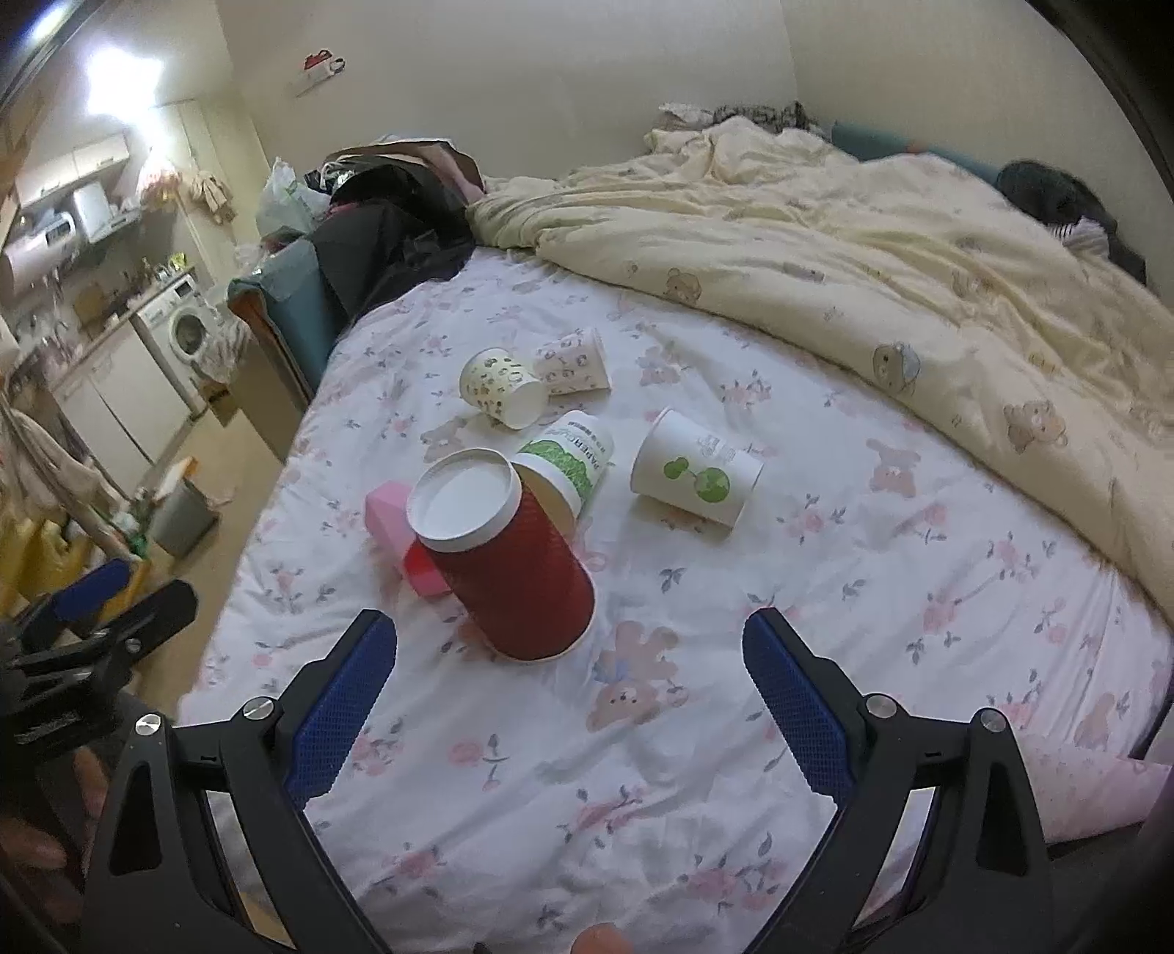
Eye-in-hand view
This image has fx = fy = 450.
**Question:** Compute the norm of the vector from the floral sheet at 511,806 to the green-print cup at 687,465. Use cm. No need to be exact. Just the number.
**Answer:** 24

**Question:** Jaw opening for the green-print cup at 687,465? Use cm. No need to be exact. Just the number.
**Answer:** 6

**Question:** Determine the length of the green-print cup at 687,465. Use cm. No need to be exact. Just the number.
**Answer:** 8

**Question:** Can you see whether the floral sheet at 511,806 or the green-print cup at 687,465 is farther from the camera?
**Answer:** green-print cup

